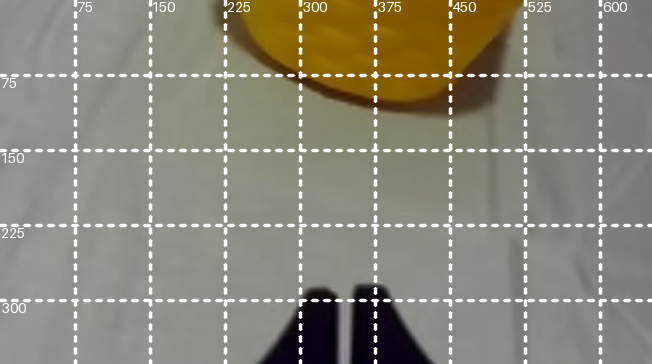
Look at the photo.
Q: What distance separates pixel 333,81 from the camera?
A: As far as I can tell, pixel 333,81 is 37.7 cm from the camera.
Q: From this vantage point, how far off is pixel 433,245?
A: The image puts pixel 433,245 at a depth of 33.0 cm.
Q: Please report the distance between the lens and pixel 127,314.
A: Relative to the camera, pixel 127,314 sits at a depth of 27.5 cm.
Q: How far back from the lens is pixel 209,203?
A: From the viewpoint of this photo, pixel 209,203 is 32.2 cm away.
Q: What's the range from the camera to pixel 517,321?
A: From the lens, pixel 517,321 is about 31.0 cm away.
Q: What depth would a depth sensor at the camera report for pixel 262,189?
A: From where the picture was taken, pixel 262,189 is about 33.3 cm away.
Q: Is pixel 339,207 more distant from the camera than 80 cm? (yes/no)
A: no
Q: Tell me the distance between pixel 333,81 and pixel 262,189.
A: As the crow flies, pixel 333,81 to pixel 262,189 is 8.2 cm.
